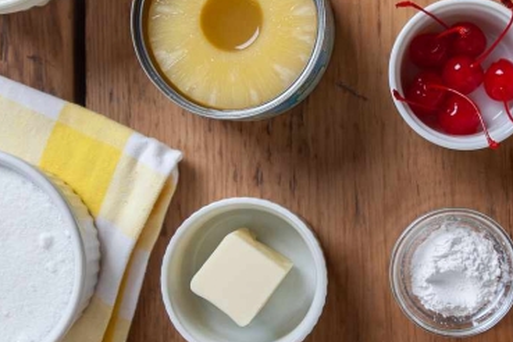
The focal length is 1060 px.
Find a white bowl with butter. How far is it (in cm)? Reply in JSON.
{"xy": [281, 302], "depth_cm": 48.7}
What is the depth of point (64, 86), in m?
0.496
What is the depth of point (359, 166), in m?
0.488
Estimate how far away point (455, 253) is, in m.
0.471
